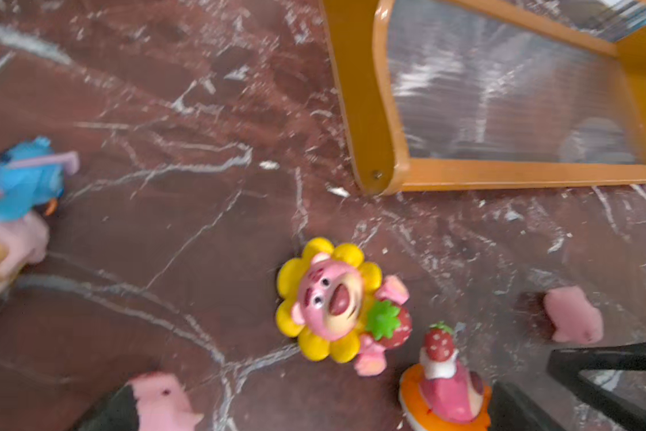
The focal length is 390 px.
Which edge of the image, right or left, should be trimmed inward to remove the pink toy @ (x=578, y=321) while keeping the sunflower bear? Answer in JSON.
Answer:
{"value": "right"}
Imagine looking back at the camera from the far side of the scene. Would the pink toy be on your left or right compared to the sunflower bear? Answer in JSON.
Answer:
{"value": "left"}
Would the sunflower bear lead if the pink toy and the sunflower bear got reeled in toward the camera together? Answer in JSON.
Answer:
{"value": "yes"}
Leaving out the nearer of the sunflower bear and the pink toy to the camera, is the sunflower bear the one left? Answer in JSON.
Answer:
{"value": "no"}
